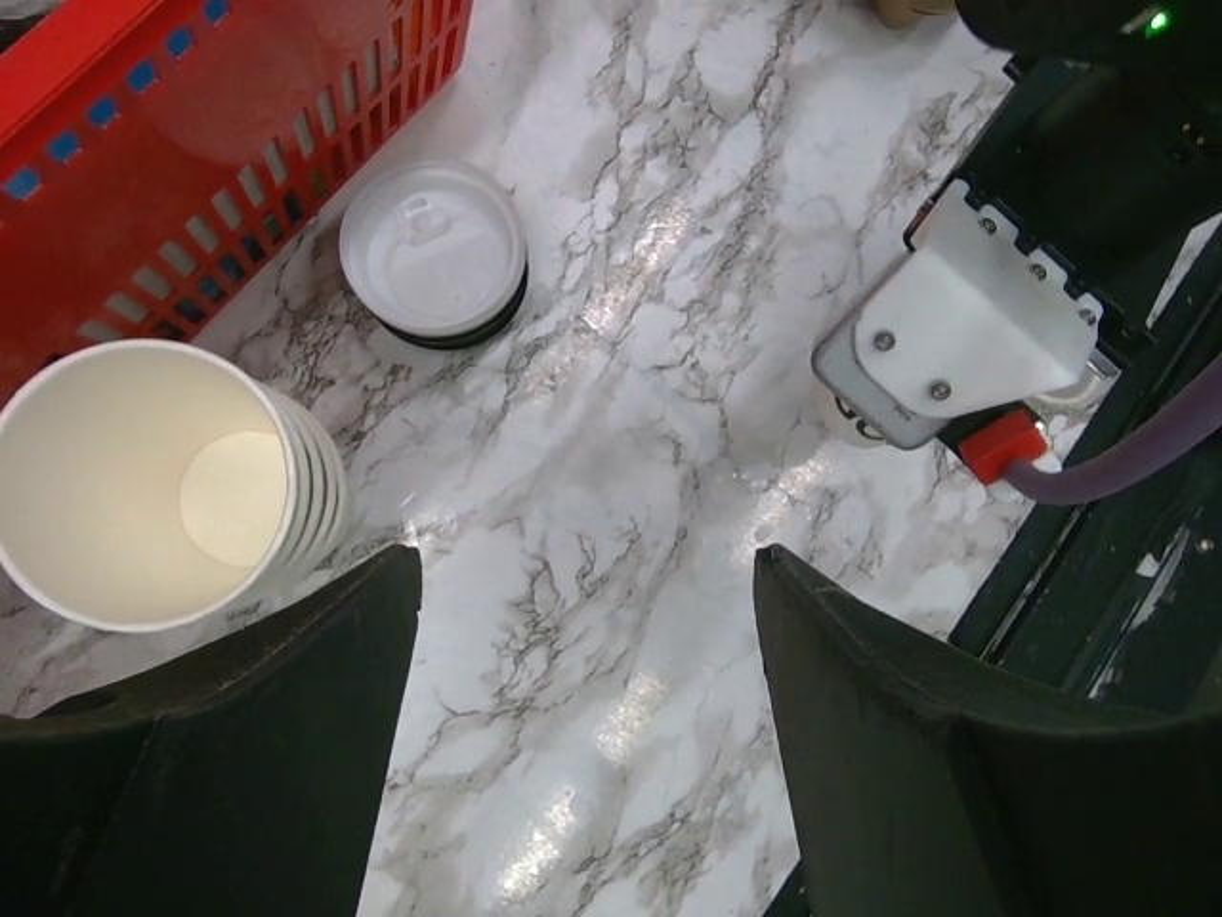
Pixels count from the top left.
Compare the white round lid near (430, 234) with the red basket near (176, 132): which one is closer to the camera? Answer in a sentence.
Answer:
In the comparison between the white round lid near (430, 234) and the red basket near (176, 132), the closer to the camera is the red basket.
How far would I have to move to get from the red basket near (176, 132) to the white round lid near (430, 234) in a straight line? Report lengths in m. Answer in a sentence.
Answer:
The real-world distance between the red basket near (176, 132) and the white round lid near (430, 234) is approximately 0.147 meters.
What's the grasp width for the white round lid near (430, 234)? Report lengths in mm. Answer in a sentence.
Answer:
The real-world width of the white round lid near (430, 234) is close to 91 millimeters.
